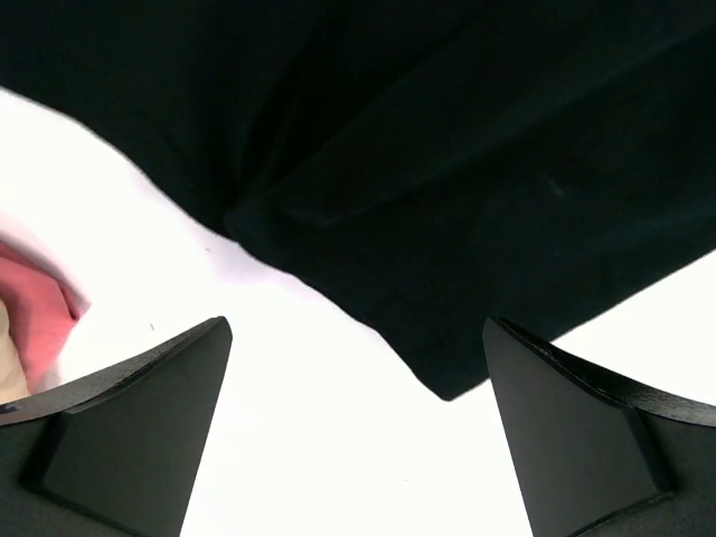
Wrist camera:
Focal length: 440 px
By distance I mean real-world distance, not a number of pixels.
How far do you reckon pixel <226, 17> is from pixel <284, 289>?
It comes to 11.0cm.

Pixel <244, 139> further away than pixel <226, 17>? (Y/N)
Y

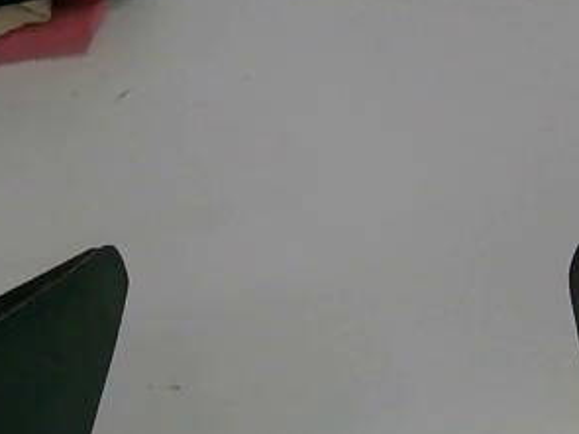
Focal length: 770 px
How far do you reckon pixel <205, 136> is from pixel <152, 79>?
It comes to 5.1cm.

Pixel <144, 134> further away than pixel <470, 433>? (Y/N)
Y

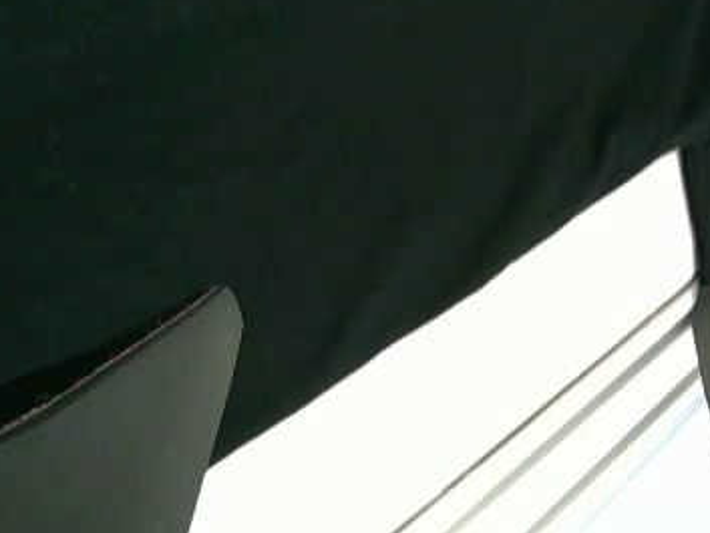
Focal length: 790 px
How far do you reckon pixel <590, 346> is from pixel <642, 47>?
It comes to 15.3cm.

Pixel <642, 47> further away than pixel <294, 292>? (Y/N)
Y

